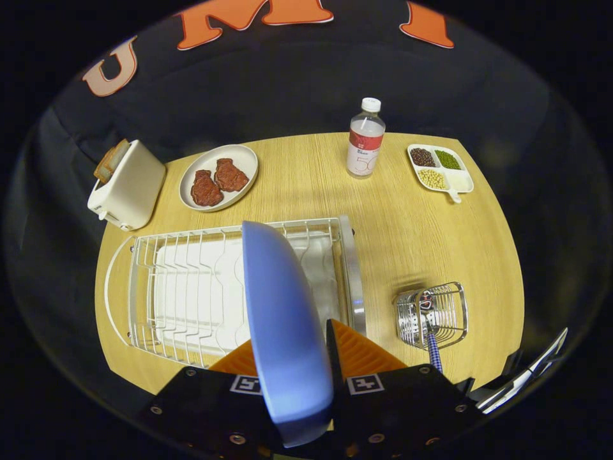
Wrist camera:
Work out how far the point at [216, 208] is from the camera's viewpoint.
approx. 14.8 in
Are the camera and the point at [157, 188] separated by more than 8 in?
yes
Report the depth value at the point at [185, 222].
approx. 15.5 in
